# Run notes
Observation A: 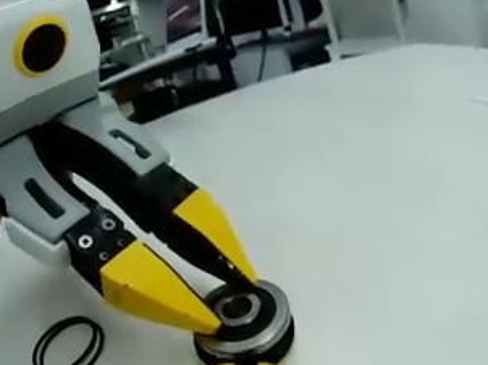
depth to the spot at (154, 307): 0.115 m
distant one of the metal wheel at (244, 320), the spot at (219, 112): the spot at (219, 112)
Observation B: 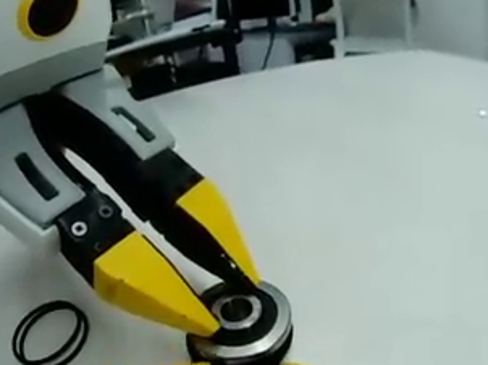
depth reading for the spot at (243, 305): 0.128 m
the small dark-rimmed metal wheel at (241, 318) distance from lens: 0.123 m
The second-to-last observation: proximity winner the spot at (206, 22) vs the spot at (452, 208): the spot at (452, 208)
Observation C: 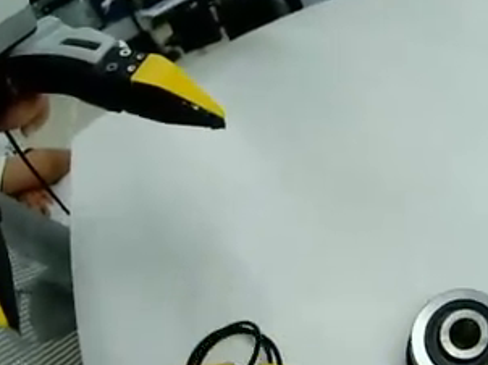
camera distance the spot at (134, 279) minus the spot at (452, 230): 0.056 m
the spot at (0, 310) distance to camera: 0.090 m
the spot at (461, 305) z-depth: 0.104 m
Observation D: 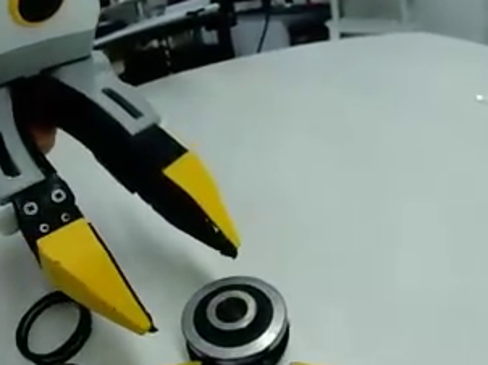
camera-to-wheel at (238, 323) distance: 0.120 m
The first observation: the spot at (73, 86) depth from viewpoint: 0.131 m
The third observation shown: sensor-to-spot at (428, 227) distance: 0.158 m
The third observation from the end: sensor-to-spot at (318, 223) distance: 0.202 m
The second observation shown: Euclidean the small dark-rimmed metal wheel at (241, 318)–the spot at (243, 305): 0.006 m
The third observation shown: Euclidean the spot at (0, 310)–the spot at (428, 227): 0.194 m
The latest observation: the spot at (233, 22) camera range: 0.753 m
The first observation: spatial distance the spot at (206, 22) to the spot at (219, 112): 0.233 m
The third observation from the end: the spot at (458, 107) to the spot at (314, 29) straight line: 1.806 m
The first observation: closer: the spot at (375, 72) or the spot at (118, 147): the spot at (118, 147)
